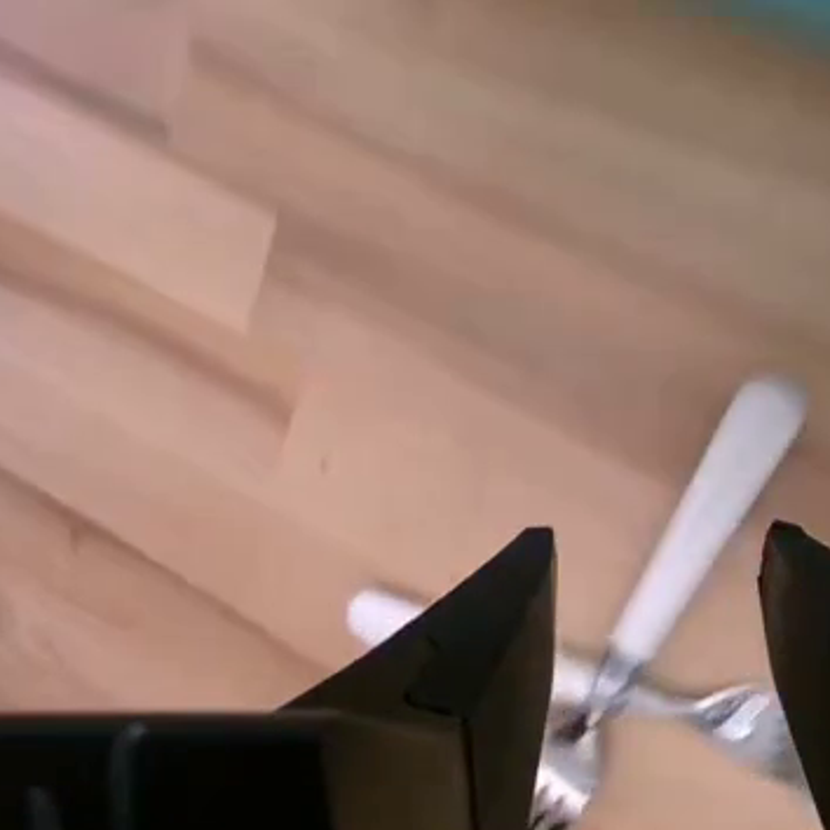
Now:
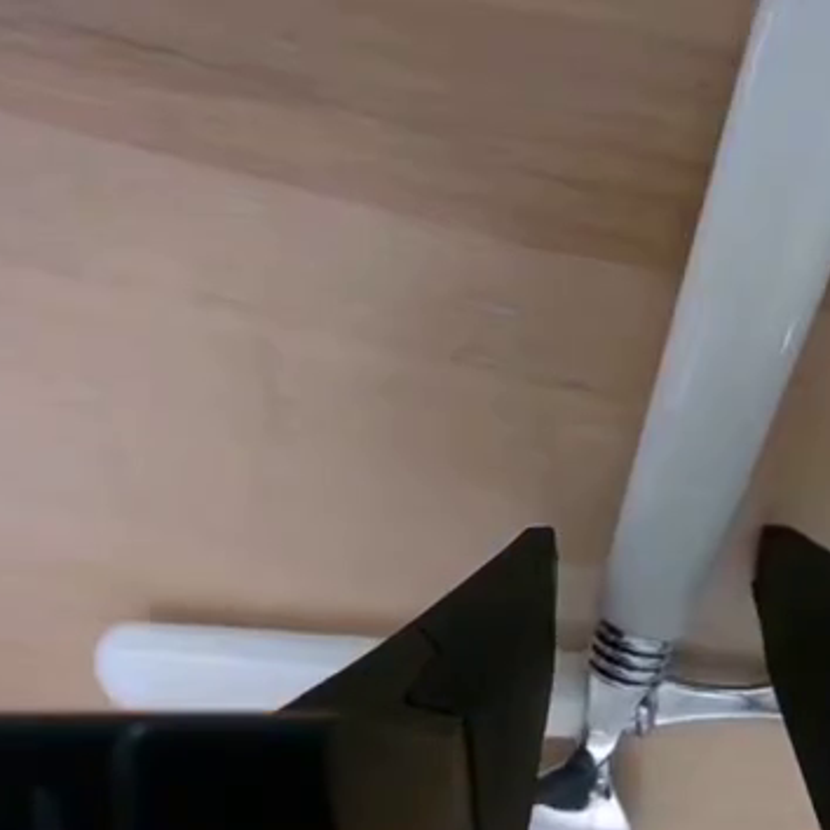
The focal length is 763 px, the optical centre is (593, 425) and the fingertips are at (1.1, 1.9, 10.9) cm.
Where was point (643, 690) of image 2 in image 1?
[624, 689]
